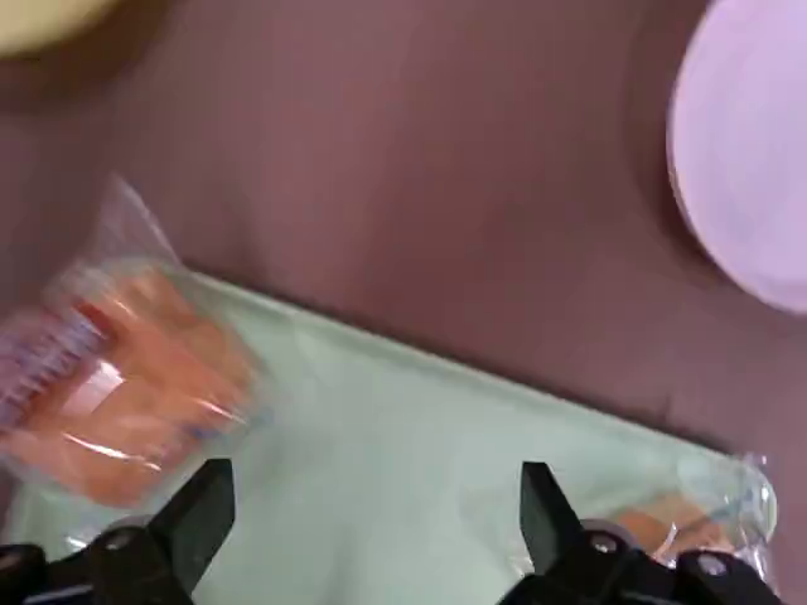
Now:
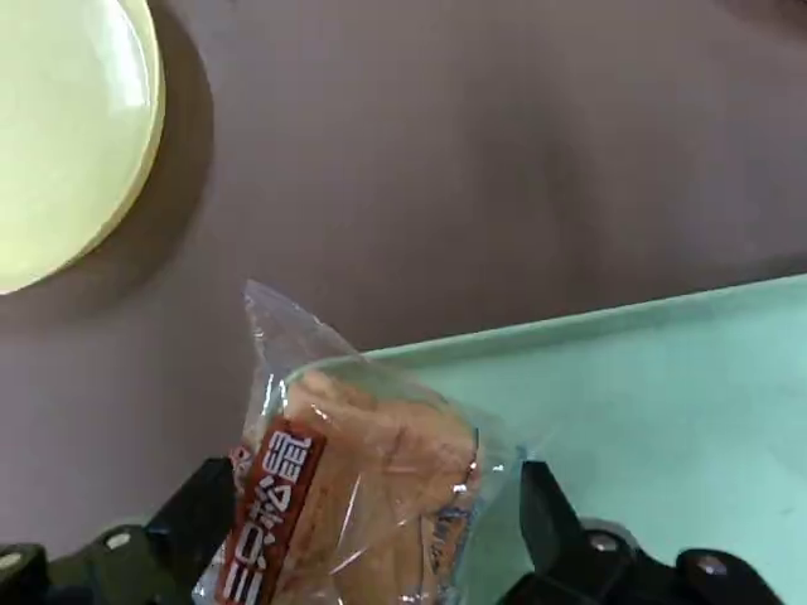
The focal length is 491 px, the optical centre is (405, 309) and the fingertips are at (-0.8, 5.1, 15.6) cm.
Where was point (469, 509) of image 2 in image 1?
[208, 436]
